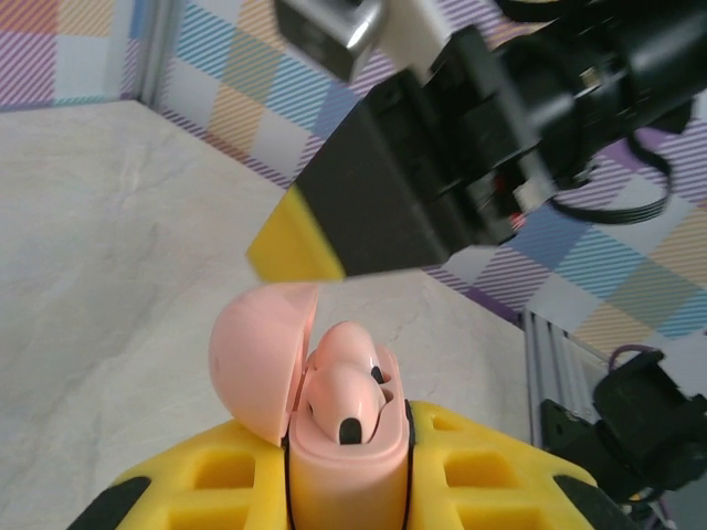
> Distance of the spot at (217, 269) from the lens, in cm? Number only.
45.2
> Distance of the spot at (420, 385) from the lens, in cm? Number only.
44.4
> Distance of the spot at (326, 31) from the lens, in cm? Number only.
16.5
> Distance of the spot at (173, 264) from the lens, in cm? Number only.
43.1
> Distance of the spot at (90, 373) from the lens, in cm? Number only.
30.5
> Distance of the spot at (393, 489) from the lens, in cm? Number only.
6.5
